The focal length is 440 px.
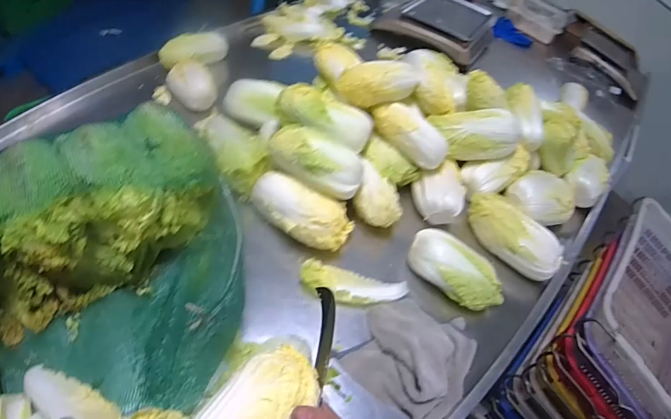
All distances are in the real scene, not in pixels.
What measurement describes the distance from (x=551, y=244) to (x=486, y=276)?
183mm

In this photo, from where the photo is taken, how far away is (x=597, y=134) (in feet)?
3.555

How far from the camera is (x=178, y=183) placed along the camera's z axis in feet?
2.039

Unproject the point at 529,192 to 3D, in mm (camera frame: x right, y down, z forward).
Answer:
(412, -43, 849)

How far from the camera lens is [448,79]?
0.884 m

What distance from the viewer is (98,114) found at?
96.1cm

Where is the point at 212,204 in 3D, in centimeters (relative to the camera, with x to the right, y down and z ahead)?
(-20.1, -0.9, 69.7)

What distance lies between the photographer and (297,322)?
0.669 metres

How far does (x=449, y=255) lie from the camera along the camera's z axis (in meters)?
0.722

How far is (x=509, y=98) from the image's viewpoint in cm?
93.9

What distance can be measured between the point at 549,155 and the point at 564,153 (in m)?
0.040

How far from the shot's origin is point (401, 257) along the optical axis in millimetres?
787

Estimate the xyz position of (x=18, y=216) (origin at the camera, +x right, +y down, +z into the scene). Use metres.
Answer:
(-0.424, 0.002, 0.475)

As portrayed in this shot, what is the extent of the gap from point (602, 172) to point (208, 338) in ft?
3.379

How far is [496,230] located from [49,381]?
804 millimetres

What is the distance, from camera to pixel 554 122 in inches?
35.56
